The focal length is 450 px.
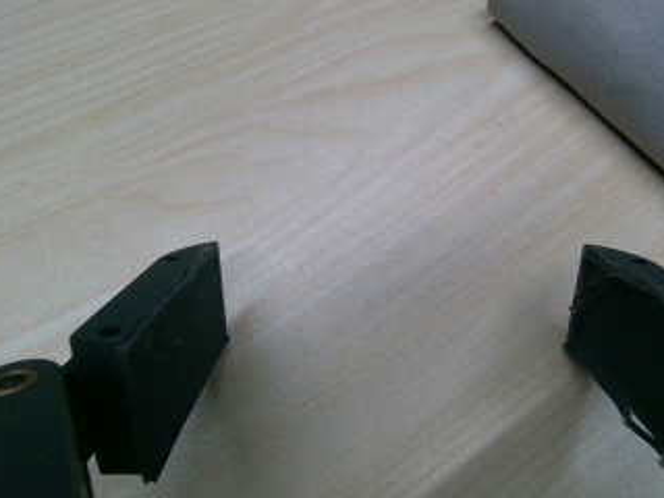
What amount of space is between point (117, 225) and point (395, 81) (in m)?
0.091

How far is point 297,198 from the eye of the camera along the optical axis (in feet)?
0.403

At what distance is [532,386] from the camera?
96 millimetres

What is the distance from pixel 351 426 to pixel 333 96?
96mm

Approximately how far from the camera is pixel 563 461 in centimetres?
8.8

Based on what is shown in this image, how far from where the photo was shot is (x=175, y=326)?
0.238 ft

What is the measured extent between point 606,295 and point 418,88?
0.287ft

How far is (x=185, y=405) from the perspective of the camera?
0.076m

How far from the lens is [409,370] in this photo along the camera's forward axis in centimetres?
9.9

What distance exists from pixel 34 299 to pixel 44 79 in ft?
0.260

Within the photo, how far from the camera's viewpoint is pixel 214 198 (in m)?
0.125

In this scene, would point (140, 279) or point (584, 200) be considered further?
point (584, 200)

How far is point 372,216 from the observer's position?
0.388 ft

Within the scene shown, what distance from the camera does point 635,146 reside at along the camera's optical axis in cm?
12.3

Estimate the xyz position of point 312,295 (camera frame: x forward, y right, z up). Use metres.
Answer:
(0.109, -0.005, -0.011)

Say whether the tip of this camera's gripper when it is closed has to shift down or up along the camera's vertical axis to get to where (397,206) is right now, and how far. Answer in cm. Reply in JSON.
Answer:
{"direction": "up", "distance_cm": 1.9}

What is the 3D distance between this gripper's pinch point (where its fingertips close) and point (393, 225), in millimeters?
14

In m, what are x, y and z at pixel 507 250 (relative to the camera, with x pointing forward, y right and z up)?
(0.111, 0.044, 0.000)

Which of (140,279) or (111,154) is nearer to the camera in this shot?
(140,279)

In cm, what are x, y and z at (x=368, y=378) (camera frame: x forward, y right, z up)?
(9.9, 0.8, -2.9)

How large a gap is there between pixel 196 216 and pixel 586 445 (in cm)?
10.6

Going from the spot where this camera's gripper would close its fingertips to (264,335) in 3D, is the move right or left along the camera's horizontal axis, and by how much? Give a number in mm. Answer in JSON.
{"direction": "left", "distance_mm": 33}

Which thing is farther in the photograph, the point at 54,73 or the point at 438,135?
the point at 54,73

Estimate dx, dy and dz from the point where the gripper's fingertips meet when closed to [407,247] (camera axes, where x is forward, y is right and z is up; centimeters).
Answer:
(0.1, 0.2, 0.8)

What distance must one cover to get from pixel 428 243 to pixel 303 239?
0.104ft

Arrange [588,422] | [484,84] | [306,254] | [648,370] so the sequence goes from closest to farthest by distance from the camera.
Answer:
[648,370] → [588,422] → [306,254] → [484,84]

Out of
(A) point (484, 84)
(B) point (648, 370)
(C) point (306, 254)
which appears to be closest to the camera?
(B) point (648, 370)
